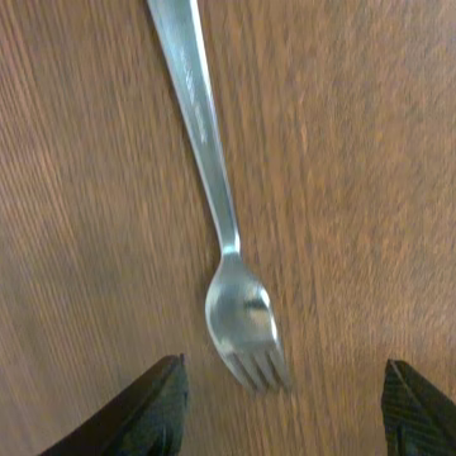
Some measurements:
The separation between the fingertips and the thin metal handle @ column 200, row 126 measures 9.1 cm.
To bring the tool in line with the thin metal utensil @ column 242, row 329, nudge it left.
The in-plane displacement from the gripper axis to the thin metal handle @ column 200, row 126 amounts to 2.8 cm to the left and 4.3 cm up.
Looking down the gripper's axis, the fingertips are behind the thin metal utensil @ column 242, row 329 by 6.4 cm.
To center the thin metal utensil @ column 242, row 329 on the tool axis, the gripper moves 1.6 cm to the left and 3.7 cm down.
